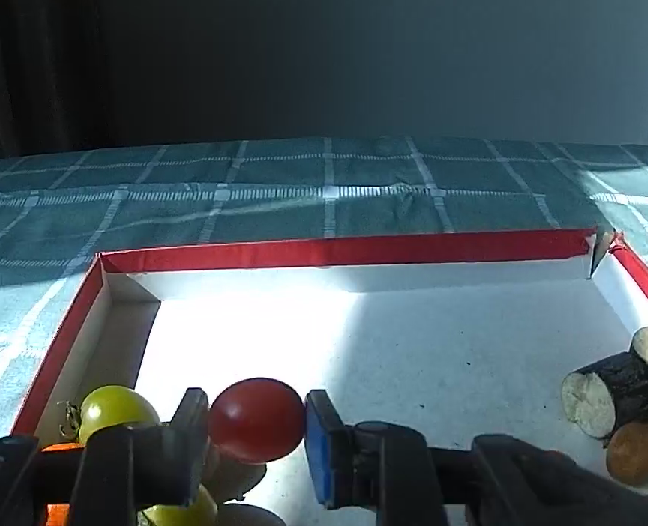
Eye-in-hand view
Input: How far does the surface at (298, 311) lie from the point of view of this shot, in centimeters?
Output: 31.5 cm.
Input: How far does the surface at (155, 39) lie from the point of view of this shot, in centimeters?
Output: 115.2 cm.
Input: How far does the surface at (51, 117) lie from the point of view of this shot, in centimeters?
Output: 107.2 cm.
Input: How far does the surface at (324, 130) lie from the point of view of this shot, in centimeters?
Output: 118.7 cm.
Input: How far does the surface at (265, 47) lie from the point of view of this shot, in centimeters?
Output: 112.3 cm.
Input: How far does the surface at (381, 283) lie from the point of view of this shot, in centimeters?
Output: 33.1 cm.
